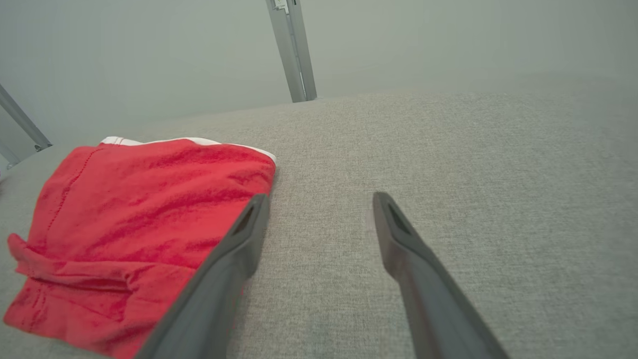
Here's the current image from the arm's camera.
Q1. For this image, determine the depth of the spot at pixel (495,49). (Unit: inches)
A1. roughly 23.9 in

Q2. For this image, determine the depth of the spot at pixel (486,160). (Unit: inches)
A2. roughly 8.9 in

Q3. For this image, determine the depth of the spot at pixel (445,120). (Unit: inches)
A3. roughly 11.3 in

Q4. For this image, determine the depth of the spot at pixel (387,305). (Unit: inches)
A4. roughly 6.0 in

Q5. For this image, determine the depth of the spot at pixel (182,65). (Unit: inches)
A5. roughly 27.5 in

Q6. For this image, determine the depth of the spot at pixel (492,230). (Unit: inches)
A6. roughly 6.9 in

